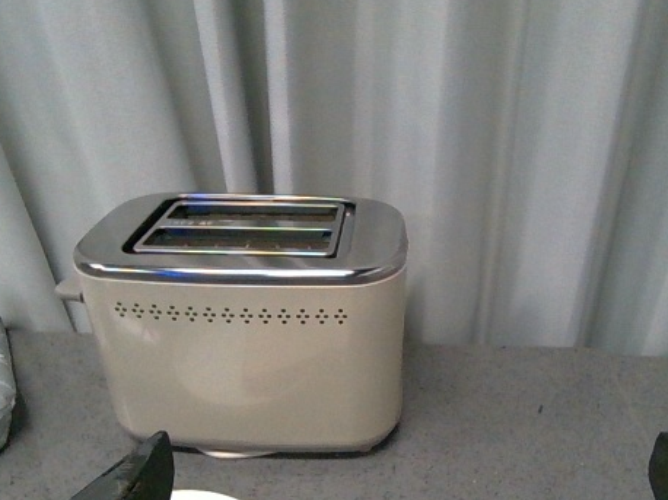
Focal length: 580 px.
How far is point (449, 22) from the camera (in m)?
0.482
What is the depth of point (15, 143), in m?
0.589
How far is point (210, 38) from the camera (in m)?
0.506
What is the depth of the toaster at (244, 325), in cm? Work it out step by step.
Physical size ≈ 23.3 cm
Edge pixels: (92, 325), (403, 325)
Size in pixels = 403 - 92 = 311 px
Distance = focal length × physical size / size in pixels = 580 × 23.3 / 311 = 43.5 cm
